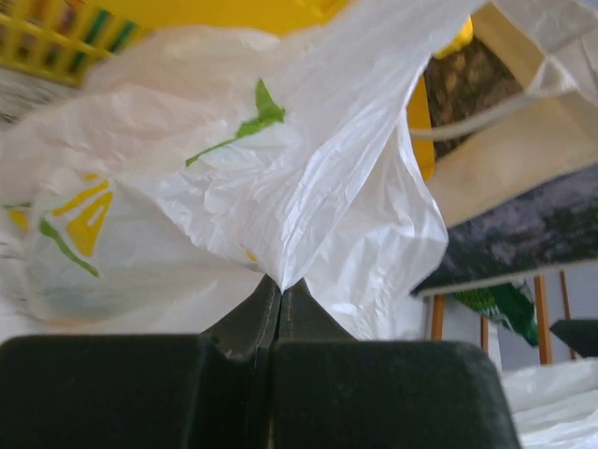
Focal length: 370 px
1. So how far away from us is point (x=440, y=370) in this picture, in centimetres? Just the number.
3.2
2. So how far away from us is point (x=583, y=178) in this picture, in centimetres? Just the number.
35.1
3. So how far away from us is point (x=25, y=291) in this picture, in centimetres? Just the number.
23.2
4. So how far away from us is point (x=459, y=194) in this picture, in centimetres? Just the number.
41.7
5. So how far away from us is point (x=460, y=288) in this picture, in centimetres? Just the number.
52.0
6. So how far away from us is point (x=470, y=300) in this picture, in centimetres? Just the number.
59.4
